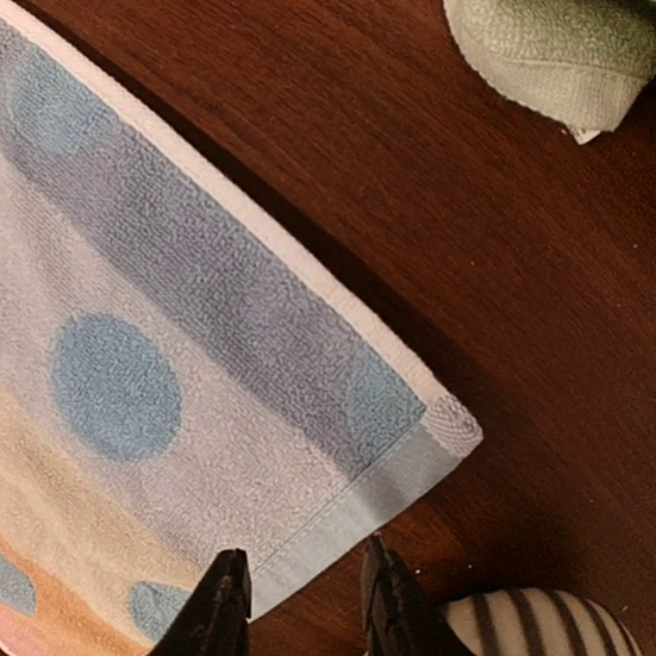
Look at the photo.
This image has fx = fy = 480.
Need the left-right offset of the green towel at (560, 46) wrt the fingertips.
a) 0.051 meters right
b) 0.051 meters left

a

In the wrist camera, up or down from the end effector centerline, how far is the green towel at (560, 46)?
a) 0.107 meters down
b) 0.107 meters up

b

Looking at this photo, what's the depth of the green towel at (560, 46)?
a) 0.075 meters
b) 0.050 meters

a

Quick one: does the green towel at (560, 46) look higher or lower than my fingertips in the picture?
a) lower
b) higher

b

